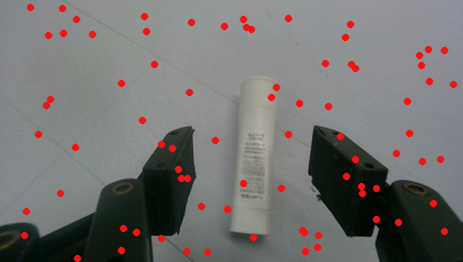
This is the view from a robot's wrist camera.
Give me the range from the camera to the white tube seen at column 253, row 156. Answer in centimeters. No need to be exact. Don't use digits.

Thirteen centimetres

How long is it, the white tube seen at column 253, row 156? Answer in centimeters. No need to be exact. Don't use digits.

Nine centimetres

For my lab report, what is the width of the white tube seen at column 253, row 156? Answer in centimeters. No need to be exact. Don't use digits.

Two centimetres

